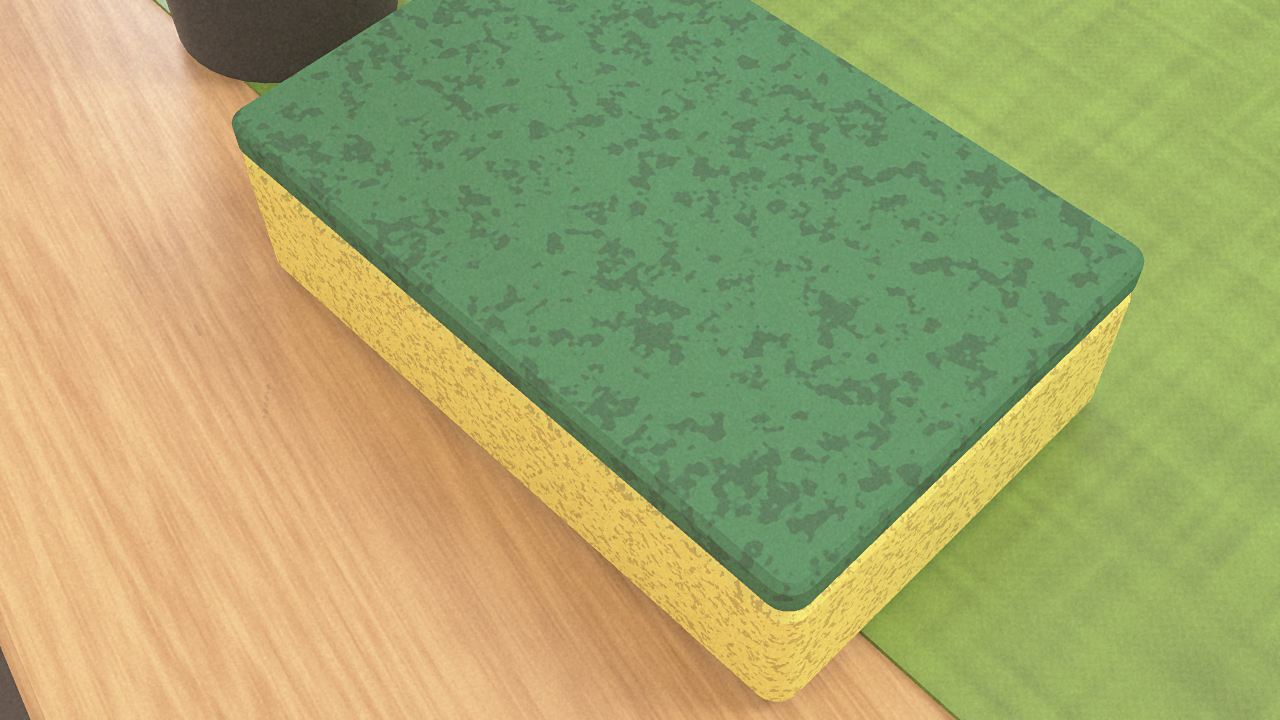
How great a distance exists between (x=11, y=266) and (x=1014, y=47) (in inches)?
6.72

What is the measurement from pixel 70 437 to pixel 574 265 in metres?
0.082

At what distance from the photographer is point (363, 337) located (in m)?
0.225

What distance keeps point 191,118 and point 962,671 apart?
0.156 meters

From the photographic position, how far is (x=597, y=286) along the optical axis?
0.630ft

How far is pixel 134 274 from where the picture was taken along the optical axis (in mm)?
238

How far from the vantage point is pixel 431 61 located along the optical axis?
217 millimetres

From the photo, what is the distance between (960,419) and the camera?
0.179m

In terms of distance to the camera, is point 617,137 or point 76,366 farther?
point 76,366

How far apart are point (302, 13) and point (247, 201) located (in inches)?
1.29

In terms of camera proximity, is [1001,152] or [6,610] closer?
[6,610]

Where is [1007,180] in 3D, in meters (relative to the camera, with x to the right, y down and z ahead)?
(0.049, -0.024, 0.201)

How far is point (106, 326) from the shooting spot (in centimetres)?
23.2

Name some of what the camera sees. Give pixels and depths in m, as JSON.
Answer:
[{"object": "sponge", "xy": [694, 292], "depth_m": 0.191}]

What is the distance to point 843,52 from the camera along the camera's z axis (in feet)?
0.861

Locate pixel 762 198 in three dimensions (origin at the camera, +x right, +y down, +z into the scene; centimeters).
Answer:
(1.6, -2.1, 20.0)

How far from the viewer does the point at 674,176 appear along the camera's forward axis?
7.98 inches

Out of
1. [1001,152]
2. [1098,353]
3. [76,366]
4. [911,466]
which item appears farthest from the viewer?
[1001,152]
